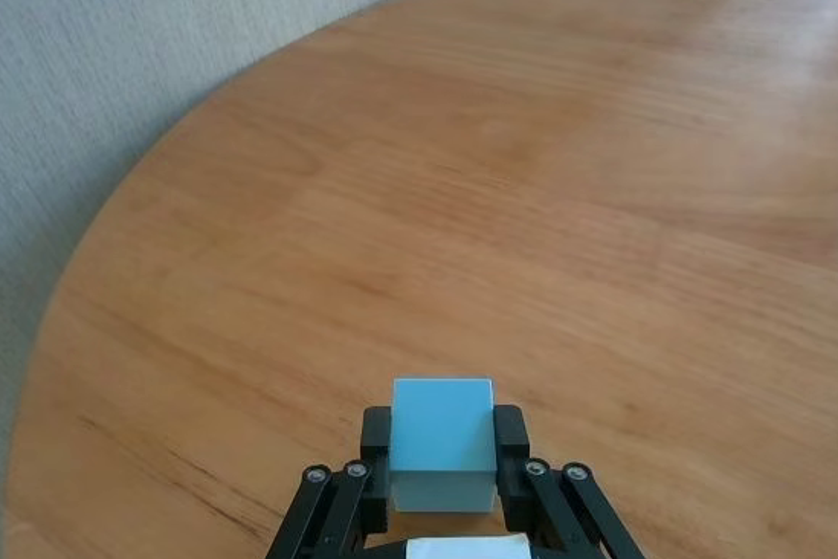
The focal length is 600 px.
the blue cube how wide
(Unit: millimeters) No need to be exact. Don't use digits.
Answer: twenty-eight millimetres
